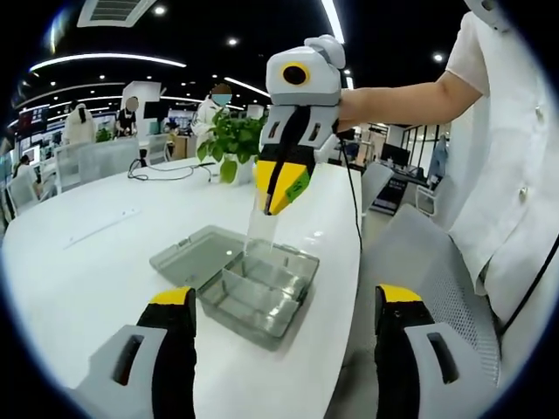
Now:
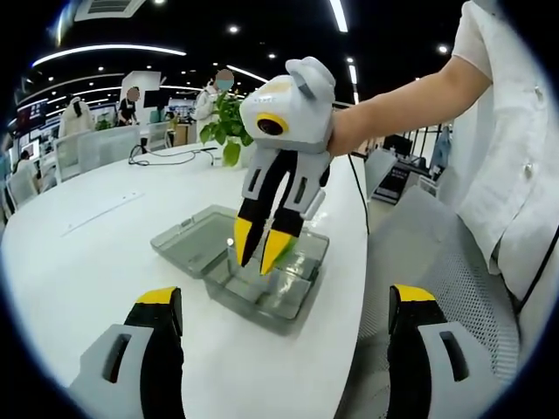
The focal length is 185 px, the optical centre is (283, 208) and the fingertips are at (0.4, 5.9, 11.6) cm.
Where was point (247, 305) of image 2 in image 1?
[239, 323]
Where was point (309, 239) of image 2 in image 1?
[300, 260]
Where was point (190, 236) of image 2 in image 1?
[187, 256]
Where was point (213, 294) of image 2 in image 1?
[208, 312]
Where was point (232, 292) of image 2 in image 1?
[225, 311]
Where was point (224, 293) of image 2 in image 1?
[218, 311]
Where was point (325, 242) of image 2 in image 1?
[315, 263]
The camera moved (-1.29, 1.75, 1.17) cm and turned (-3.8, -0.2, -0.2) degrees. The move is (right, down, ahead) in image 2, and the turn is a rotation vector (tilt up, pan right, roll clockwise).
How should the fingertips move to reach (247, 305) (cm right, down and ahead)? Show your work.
Same point in image 1: (239, 323)
Lens distortion: too large to triangulate
Depth ≈ 16.4 cm
Right of the camera ≈ -3.6 cm
Down from the camera ≈ 9.8 cm
From the fingertips = (right, down, depth) − fingertips = (-3.6, 9.8, 16.4) − (0.4, 5.9, 11.6) = (-4.0, 3.9, 4.8) cm
Between the fingers? no
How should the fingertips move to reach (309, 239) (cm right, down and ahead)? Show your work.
Same point in image 1: (300, 260)
Lens distortion: small
Corrected for the turn = (300, 260) rotated by (3.8, 0.2, 0.2) degrees = (300, 247)
Parallax in x = 300 − 309 = -9 px, too small to triangulate
Depth ≈ 28.9 cm
Right of the camera = (x − centre x) × depth ÷ focal length = (309 − 283) × 28.9 ÷ 185 = 4.1 cm
Down from the camera = (y − centre y) × depth ÷ focal length = (239 − 208) × 28.9 ÷ 185 = 4.8 cm
From the fingertips = (right, down, depth) − fingertips = (4.1, 4.8, 28.9) − (0.4, 5.9, 11.6) = (3.7, -1.1, 17.3) cm
Between the fingers? no
